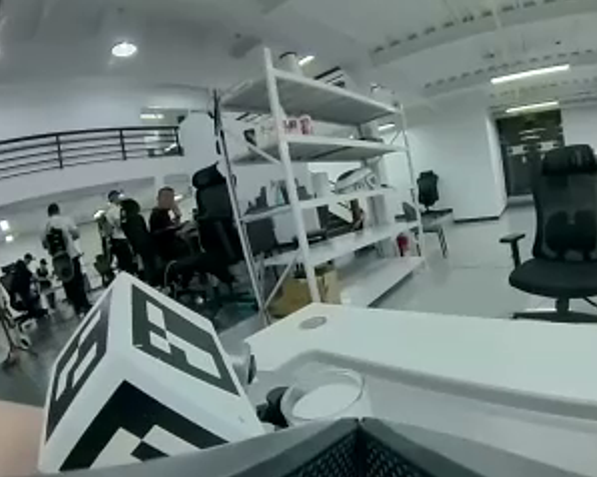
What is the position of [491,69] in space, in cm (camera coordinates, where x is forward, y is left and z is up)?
(321.1, -235.2, 230.4)

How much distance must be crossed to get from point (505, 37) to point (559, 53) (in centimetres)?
100.1

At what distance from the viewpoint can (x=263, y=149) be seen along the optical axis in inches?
59.56

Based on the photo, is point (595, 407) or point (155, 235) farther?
point (155, 235)

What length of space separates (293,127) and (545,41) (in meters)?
3.137

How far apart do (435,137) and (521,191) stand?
153.1cm

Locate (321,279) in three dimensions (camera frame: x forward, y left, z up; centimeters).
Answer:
(139.4, -10.4, -18.9)

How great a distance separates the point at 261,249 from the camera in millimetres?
2020

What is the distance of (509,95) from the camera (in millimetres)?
3540

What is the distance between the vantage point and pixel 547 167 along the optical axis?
1.026 meters

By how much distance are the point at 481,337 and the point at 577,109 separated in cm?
512.1

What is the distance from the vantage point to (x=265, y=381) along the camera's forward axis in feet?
0.830

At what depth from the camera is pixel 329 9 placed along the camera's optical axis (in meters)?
2.030

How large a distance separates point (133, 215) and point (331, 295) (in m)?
1.550

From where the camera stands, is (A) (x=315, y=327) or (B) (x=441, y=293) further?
(B) (x=441, y=293)

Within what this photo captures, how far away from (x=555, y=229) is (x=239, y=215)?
60.49 inches

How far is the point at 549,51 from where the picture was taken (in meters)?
2.537

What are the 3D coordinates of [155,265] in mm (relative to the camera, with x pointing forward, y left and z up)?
(2100, 1003, -169)

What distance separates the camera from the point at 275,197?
1.535 meters

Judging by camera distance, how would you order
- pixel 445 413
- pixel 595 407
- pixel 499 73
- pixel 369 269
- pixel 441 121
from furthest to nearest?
pixel 441 121 > pixel 499 73 > pixel 369 269 > pixel 445 413 > pixel 595 407

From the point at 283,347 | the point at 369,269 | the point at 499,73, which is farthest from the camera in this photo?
the point at 499,73

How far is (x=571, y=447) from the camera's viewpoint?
0.092 metres
